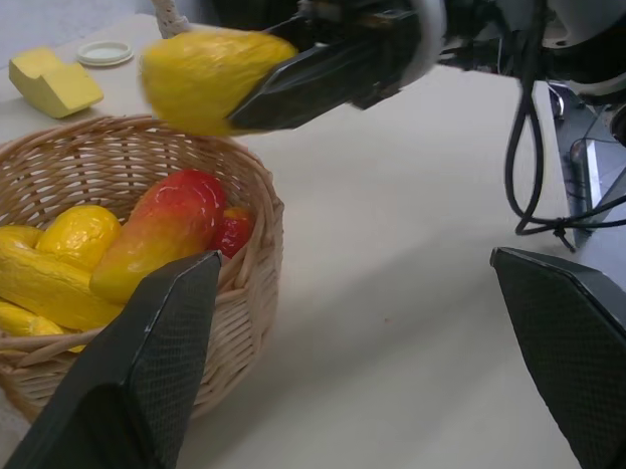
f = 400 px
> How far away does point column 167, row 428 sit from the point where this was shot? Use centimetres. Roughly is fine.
6 cm
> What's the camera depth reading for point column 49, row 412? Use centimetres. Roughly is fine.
5 cm
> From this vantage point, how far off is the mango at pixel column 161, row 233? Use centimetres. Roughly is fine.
23 cm
